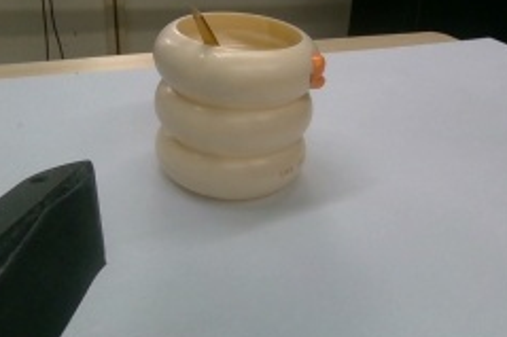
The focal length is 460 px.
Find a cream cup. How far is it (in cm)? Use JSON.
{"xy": [234, 104], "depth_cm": 25.5}
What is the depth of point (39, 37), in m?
1.36
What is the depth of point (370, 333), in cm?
21.8
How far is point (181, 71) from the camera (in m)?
0.25
